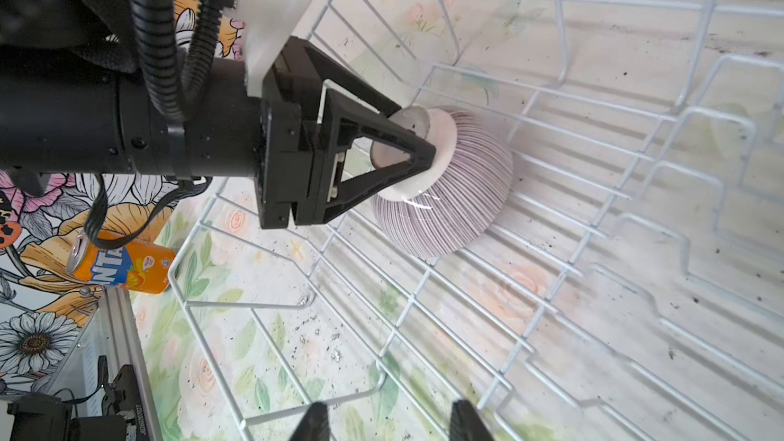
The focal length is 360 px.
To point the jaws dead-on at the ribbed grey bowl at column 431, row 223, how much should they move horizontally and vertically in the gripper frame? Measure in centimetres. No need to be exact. Go 3 cm to the right and 2 cm down.
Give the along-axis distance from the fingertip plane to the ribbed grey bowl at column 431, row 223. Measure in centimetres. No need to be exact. Approximately 15 cm.
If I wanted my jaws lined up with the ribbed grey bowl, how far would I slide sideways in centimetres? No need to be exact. I'd say 3 cm to the right.
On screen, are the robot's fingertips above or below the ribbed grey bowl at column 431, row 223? The robot's fingertips appear below the ribbed grey bowl at column 431, row 223 in the camera image.
